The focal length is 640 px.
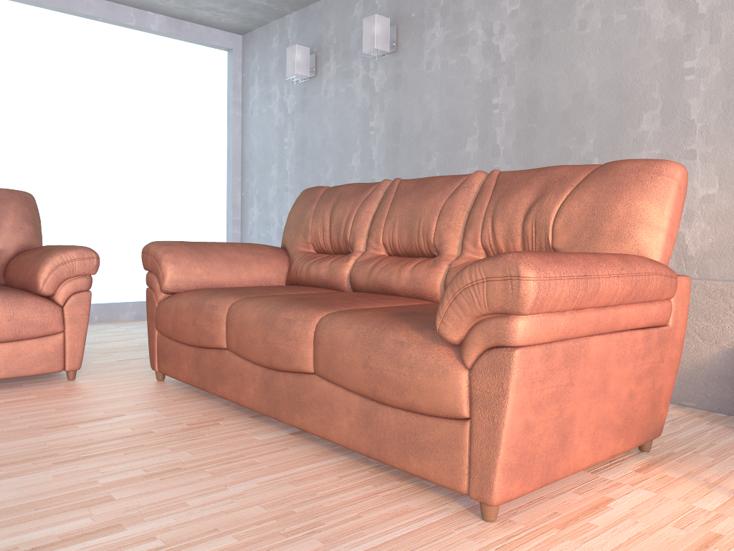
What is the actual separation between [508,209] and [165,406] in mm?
1536

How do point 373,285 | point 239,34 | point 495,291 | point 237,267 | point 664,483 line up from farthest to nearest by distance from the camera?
point 239,34 → point 237,267 → point 373,285 → point 664,483 → point 495,291

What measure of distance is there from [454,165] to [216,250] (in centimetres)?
157

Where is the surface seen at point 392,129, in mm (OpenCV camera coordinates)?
(169, -970, 4227)

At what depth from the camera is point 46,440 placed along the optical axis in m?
2.09

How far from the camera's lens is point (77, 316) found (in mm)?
2931

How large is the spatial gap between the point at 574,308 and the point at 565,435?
0.35 m

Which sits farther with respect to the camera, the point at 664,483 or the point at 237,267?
the point at 237,267

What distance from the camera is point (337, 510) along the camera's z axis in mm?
1589

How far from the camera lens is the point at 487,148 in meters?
3.64

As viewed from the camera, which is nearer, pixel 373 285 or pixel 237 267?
pixel 373 285

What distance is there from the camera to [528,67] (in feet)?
11.2

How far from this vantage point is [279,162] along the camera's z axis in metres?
5.24

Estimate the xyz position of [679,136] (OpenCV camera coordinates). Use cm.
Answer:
(140, -62, 284)

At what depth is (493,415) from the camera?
148cm

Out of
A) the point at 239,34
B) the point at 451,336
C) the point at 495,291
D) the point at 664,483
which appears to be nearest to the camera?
the point at 495,291

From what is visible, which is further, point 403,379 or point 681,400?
point 681,400

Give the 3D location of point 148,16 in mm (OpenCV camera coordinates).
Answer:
(-1750, -2071, 5080)

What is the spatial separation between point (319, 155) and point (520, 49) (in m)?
1.85

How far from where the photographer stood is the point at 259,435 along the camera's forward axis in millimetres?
2187

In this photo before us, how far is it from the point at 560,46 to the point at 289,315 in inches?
84.8

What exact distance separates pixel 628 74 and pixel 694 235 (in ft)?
2.71

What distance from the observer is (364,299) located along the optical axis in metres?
2.34
